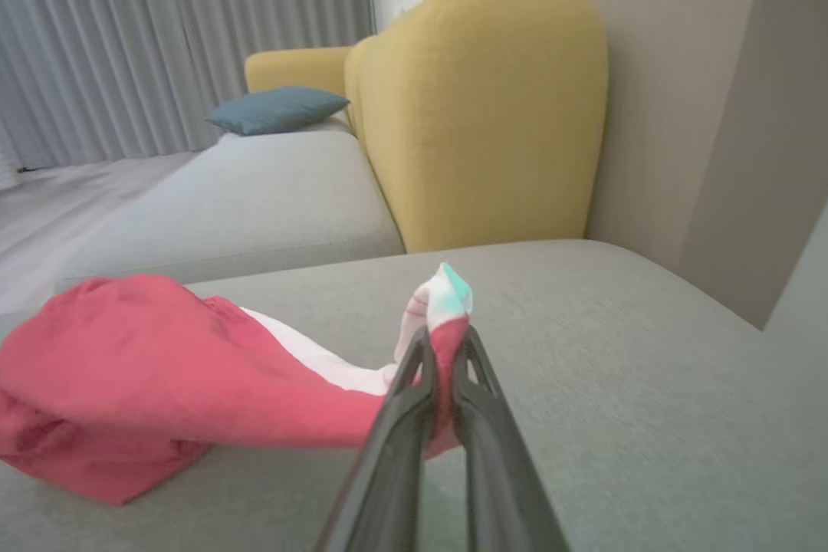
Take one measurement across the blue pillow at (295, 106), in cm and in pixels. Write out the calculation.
True size ~ 56.7 cm
Edge pixels: (212, 123), (343, 97)
Size in the image = sqrt((343 - 212)**2 + (123 - 97)**2) = 134 px
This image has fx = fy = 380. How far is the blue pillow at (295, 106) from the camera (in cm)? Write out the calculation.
Distance from the camera = focal length * true size / size in the image = 380 * 56.7 / 134 = 160.8 cm
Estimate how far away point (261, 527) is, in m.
0.19
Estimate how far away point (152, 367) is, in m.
0.16
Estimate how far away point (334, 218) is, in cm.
66.2
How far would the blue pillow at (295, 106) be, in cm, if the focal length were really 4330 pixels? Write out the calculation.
Distance from the camera = focal length * true size / size in the image = 4330 * 56.7 / 134 = 1832.2 cm
